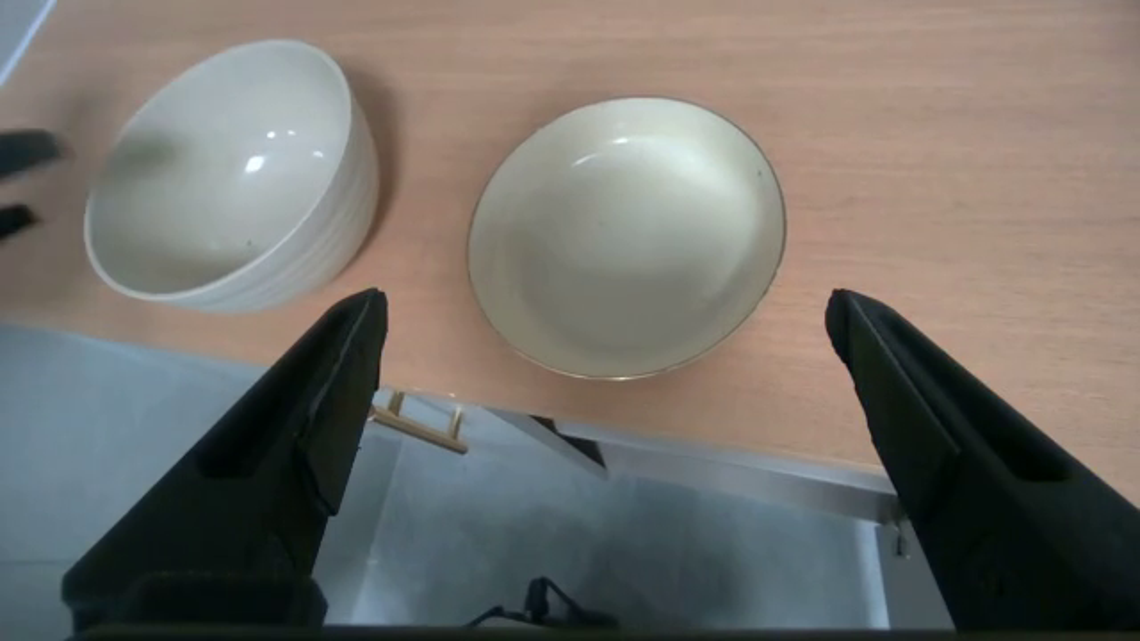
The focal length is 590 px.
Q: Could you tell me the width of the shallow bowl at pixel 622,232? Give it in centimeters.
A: 16 cm
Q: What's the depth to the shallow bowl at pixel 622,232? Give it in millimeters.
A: 308 mm
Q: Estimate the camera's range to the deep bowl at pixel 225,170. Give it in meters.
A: 0.36 m
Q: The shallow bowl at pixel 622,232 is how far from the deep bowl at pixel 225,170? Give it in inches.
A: 10 in
